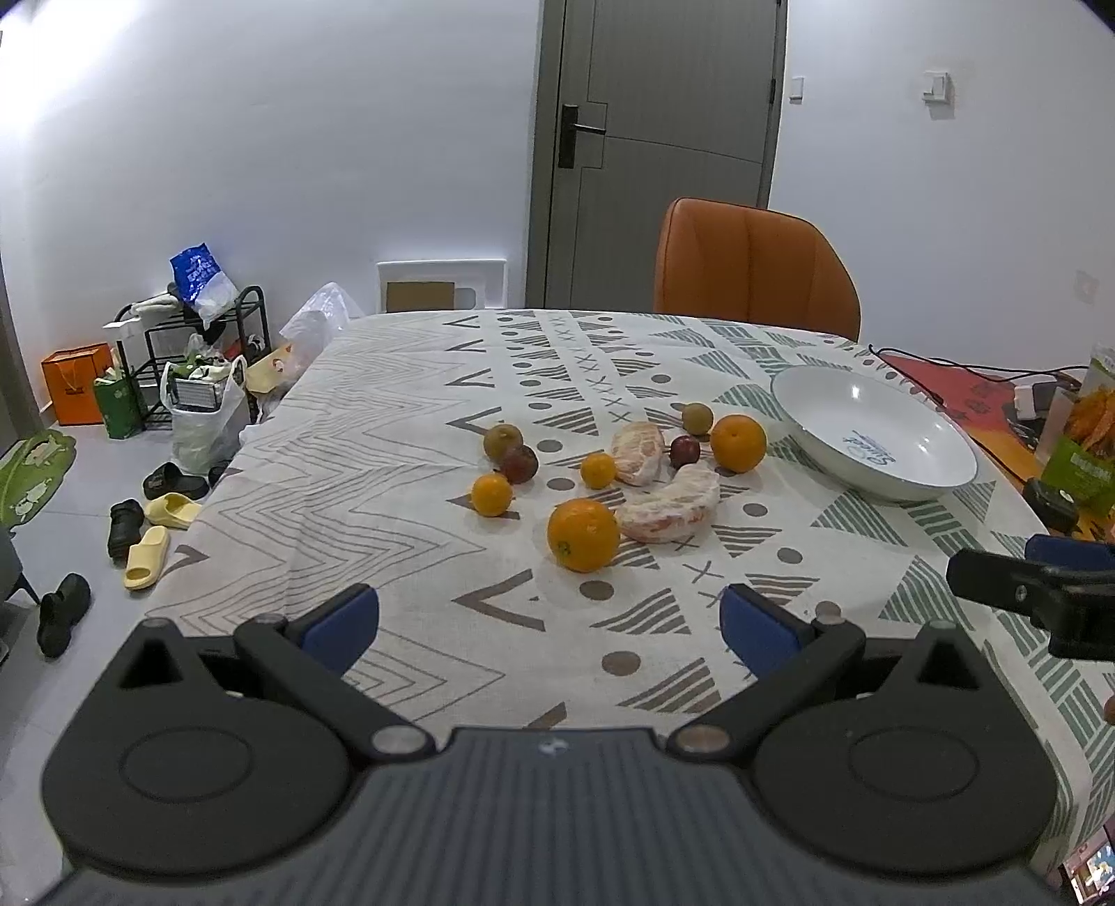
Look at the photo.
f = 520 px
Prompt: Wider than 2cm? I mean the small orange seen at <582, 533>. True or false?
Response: true

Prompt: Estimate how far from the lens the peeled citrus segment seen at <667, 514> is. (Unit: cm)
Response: 29.7cm

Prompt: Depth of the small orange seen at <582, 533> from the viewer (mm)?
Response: 264mm

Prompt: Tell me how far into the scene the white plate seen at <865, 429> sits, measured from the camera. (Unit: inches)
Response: 17.3in

